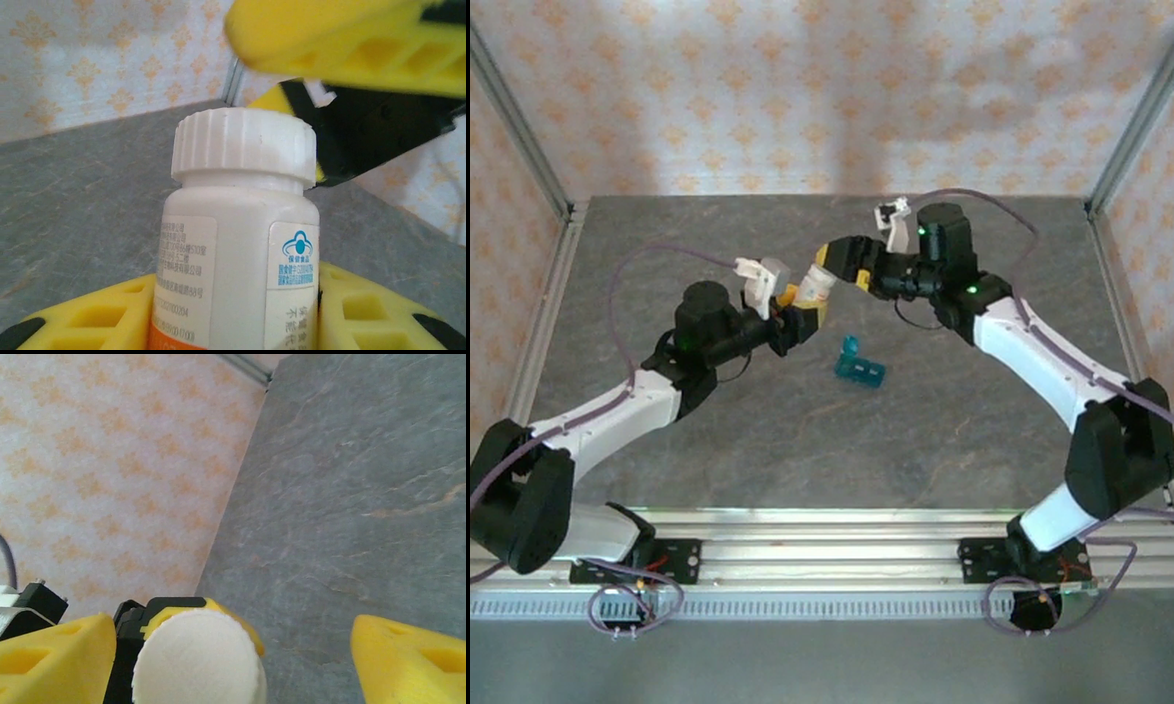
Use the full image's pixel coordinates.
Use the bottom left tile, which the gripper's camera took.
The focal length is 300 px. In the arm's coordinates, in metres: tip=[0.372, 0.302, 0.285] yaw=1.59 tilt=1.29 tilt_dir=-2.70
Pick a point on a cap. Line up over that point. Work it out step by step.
Cap: at (198, 660)
Where the gripper would land: (256, 633)
Offset right in the image ≈ -0.015 m
Offset up in the image ≈ -0.007 m
Image right, in the arm's axes = (cos(yaw), sin(yaw)) = (cos(1.59), sin(1.59)) = (-0.019, 1.000)
Image up, in the arm's axes = (-sin(yaw), cos(yaw)) = (-1.000, -0.019)
Move = offset right × image right + offset up × image up = -0.015 × (-0.019, 1.000) + (-0.007) × (-1.000, -0.019) = (0.007, -0.015) m
New position = tip + move = (0.372, 0.302) + (0.007, -0.015) = (0.379, 0.287) m
Length of the move = √(0.007² + (-0.015)²) = 0.017 m
Lined up to begin with (within 0.02 m)? 0.017 < 0.02, so yes
